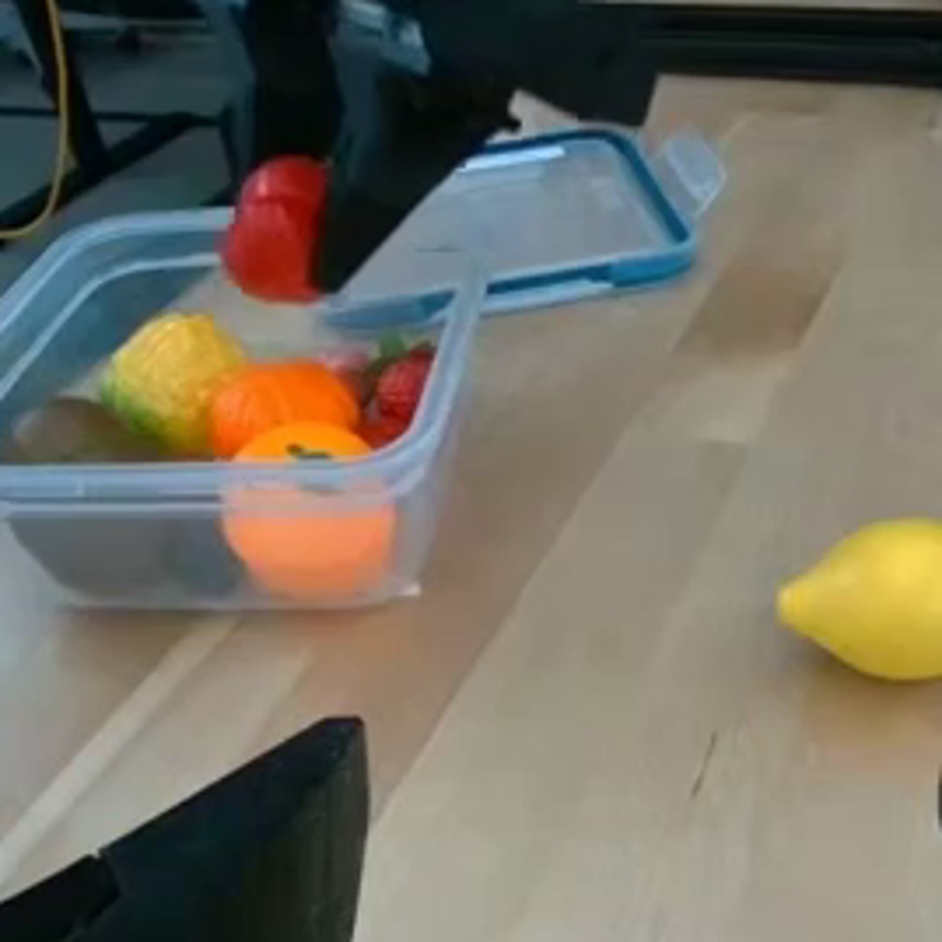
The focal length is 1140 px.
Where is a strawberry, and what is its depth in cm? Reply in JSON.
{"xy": [278, 229], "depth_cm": 35.1}
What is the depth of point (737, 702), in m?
0.31
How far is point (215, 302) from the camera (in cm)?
47.2
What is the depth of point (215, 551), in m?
0.34
